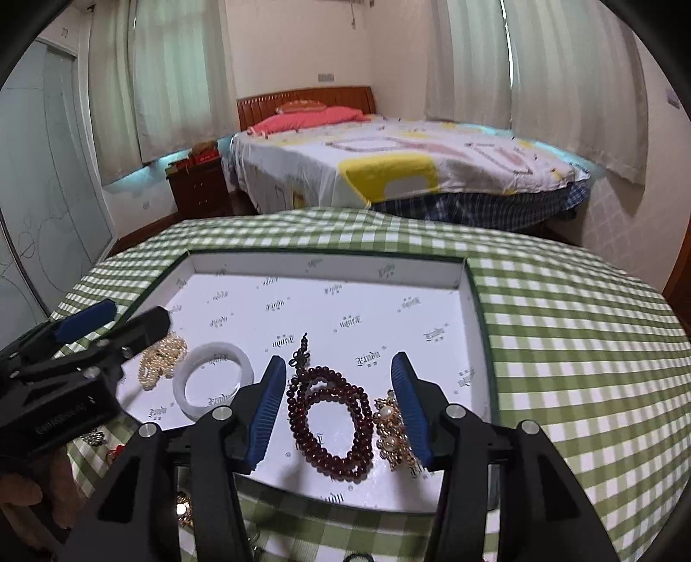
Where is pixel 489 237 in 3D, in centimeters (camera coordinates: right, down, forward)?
(23.8, -9.2, 35.8)

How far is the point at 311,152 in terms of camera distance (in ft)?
1.829

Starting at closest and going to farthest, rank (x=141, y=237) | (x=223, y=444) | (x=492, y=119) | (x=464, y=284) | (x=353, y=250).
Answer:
(x=223, y=444), (x=464, y=284), (x=353, y=250), (x=492, y=119), (x=141, y=237)

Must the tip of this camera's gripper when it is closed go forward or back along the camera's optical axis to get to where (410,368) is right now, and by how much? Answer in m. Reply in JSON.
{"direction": "back", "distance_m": 0.026}

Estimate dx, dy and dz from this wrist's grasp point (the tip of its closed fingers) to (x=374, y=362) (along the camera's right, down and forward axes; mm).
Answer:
(27, 12, 64)

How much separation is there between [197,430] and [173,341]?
0.590 feet

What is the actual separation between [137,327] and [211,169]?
2083mm

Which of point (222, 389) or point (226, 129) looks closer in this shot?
point (222, 389)

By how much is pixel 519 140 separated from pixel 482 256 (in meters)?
1.400

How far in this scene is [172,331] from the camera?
0.779 ft

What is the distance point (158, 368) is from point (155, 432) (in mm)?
166

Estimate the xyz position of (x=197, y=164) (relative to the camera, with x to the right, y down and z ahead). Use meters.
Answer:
(-1.065, -1.014, 1.646)

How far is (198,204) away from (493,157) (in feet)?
6.595

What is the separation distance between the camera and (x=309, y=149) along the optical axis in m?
0.587

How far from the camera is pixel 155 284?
257 millimetres

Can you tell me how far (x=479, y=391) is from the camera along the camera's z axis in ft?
0.487

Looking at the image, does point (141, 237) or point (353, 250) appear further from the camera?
point (141, 237)

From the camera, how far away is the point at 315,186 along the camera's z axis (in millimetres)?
524

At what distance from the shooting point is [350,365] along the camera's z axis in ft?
0.633

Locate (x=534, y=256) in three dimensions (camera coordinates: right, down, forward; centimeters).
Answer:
(25.9, -5.3, 27.4)

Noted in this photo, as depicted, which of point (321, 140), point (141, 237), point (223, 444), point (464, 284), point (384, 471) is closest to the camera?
point (223, 444)

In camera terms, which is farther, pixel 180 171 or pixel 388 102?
pixel 388 102

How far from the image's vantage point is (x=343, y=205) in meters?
0.461

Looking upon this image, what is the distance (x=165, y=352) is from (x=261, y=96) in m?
2.479

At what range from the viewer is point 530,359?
6.80 inches

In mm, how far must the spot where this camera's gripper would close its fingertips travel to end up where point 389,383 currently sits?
65

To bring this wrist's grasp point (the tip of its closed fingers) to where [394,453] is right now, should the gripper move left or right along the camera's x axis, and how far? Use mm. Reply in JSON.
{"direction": "right", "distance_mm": 32}
